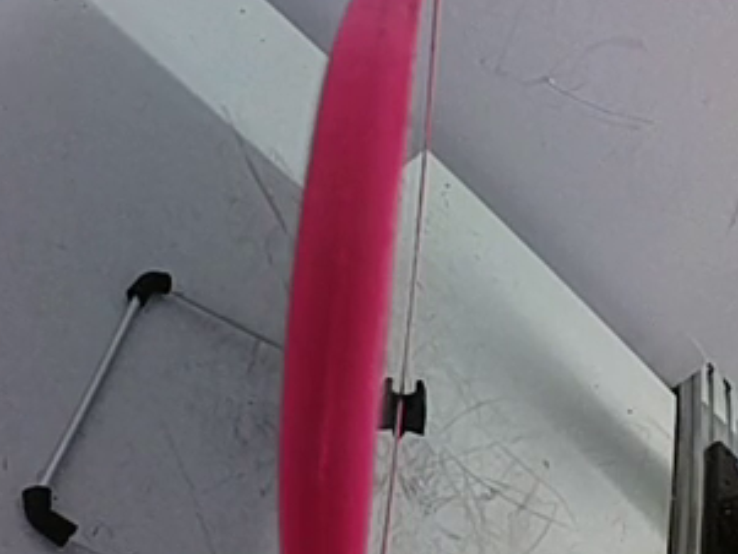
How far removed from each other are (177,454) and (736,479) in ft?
1.635

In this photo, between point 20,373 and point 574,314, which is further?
point 574,314

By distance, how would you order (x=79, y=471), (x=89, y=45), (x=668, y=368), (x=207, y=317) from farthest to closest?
(x=668, y=368), (x=89, y=45), (x=207, y=317), (x=79, y=471)

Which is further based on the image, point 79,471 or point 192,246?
point 192,246

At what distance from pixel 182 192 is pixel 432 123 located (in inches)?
12.70

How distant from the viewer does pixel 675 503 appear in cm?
61.6

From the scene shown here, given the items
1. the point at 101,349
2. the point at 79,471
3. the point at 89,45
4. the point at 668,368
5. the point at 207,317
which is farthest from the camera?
the point at 668,368

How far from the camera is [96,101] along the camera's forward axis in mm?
468

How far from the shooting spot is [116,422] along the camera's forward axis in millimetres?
348

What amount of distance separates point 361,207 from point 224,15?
62.2 centimetres

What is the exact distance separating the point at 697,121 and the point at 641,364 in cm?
22.0

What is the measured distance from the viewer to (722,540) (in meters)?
0.583

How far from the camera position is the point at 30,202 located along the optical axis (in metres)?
0.388

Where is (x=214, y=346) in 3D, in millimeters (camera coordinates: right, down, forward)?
(-77, 35, 415)

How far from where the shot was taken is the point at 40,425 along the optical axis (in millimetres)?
322

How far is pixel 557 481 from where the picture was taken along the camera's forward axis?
21.05 inches

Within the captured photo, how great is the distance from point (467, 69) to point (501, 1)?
2.65 inches

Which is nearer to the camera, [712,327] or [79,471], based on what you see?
[79,471]

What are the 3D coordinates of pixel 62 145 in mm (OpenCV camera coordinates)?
(-166, -70, 427)

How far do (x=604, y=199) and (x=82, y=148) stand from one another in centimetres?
45.5

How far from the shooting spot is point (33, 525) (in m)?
0.292

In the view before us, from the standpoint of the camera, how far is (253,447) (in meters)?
0.392

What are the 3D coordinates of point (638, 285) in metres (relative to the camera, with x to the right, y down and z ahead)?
(0.245, 0.010, 0.734)
